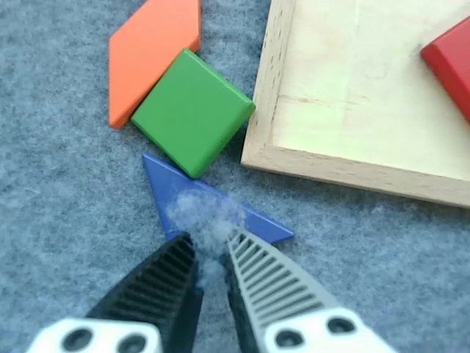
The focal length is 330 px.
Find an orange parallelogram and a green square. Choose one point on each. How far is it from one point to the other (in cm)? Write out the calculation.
Orange parallelogram: pixel (150, 54), depth ≈ 12.7 cm
Green square: pixel (192, 110), depth ≈ 12.0 cm
Gap across the image ≈ 2.8 cm
Depth gap = 12.7 - 12.0 = 0.7 cm
Total distance = √(gap across the image² + depth gap²) = √(2.8² + 0.7²) = 2.9 cm
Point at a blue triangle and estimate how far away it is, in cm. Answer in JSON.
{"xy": [164, 181], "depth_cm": 12.4}
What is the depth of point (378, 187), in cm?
12.1
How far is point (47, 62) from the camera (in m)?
0.136
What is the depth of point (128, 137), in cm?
13.4
